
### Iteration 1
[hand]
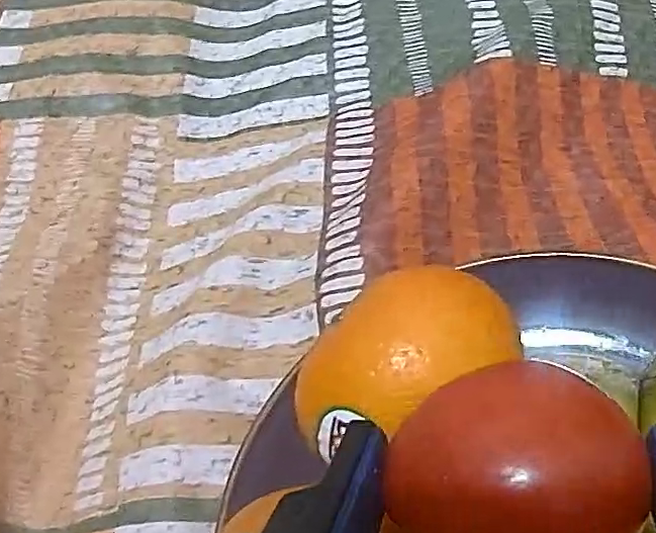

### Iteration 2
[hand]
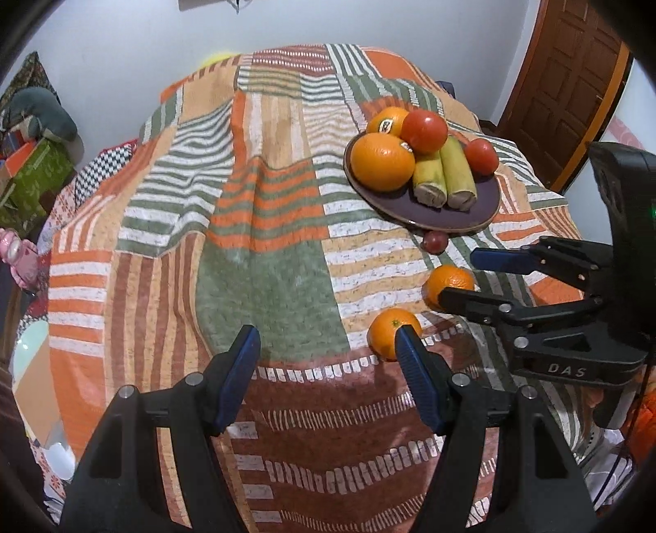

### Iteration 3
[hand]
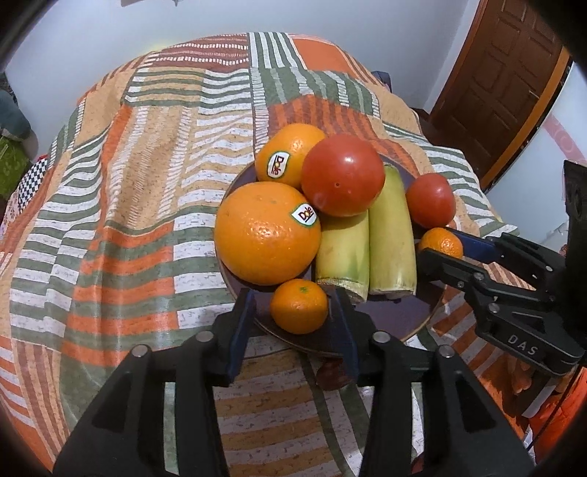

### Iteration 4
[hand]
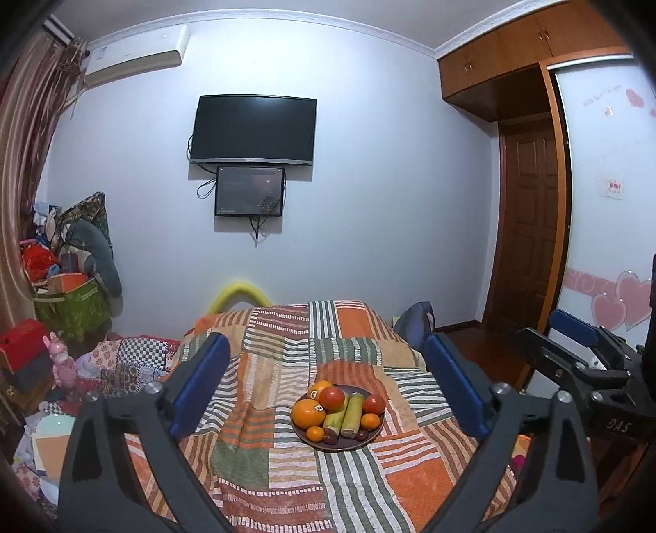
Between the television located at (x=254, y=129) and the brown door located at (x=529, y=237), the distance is 215.2 cm.
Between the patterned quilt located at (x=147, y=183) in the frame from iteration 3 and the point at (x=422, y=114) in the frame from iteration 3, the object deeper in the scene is the point at (x=422, y=114) in the frame from iteration 3.
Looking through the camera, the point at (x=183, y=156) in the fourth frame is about 122.4 cm away.
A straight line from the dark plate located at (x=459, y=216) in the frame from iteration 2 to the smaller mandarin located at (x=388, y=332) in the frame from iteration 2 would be 16.4 cm long.
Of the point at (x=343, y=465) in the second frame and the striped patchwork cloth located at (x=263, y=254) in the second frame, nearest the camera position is the point at (x=343, y=465) in the second frame.
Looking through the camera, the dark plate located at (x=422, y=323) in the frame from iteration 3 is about 13.3 cm away.
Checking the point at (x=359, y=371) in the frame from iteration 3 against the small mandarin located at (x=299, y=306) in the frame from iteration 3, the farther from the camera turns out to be the small mandarin located at (x=299, y=306) in the frame from iteration 3.
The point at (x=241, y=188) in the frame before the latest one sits 13.1 cm from the camera.
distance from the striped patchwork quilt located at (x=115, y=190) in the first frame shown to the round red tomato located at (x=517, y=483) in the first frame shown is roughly 22.8 cm
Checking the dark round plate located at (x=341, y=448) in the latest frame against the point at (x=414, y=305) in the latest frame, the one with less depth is the dark round plate located at (x=341, y=448) in the latest frame.
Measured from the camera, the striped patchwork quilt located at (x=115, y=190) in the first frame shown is 26.9 cm away.
